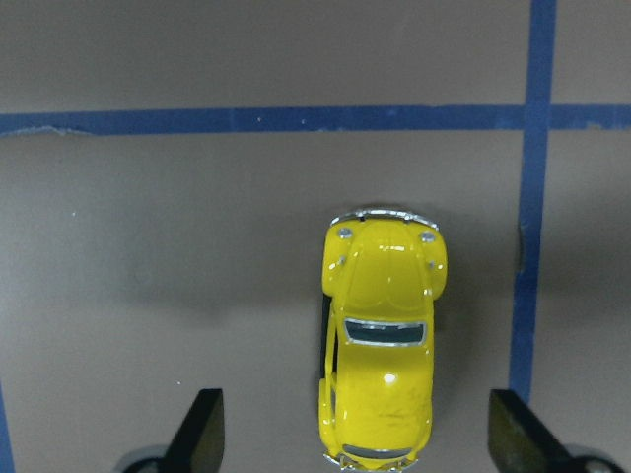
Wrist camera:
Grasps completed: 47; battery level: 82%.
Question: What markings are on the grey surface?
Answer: The grey surface is marked with straight blue lines.

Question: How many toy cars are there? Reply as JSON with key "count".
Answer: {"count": 1}

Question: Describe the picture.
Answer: A yellow toy car sits on a grey surface with blue lines, with dark gripper fingers at the bottom edge.

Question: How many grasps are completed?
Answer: 47 grasps

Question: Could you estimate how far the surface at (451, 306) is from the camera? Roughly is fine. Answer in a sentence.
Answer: Looking through the camera, the surface at (451, 306) is about 0.20 meters away.

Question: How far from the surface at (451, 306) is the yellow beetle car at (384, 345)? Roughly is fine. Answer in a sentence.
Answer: The yellow beetle car at (384, 345) and the surface at (451, 306) sit about 0.05 meters from each other.

